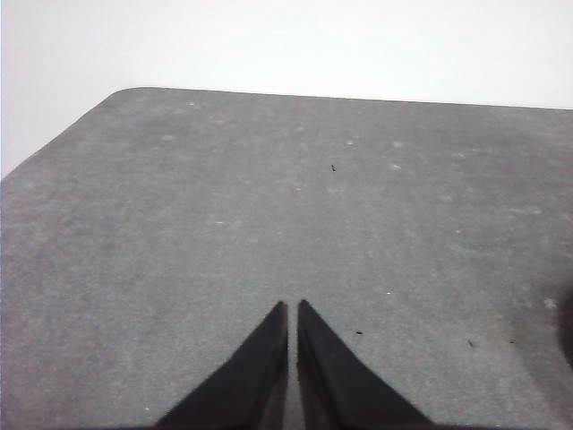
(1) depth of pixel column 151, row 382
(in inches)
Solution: Its depth is about 9.1 in.
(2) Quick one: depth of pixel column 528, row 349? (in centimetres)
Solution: 26.5 cm from the camera.
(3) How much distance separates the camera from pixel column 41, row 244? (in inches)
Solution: The camera is 13.0 in from pixel column 41, row 244.
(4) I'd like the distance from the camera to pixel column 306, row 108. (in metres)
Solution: The depth is 0.653 m.
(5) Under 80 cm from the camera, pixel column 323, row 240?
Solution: Yes
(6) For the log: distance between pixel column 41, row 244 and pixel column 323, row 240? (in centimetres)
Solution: 23.1 cm
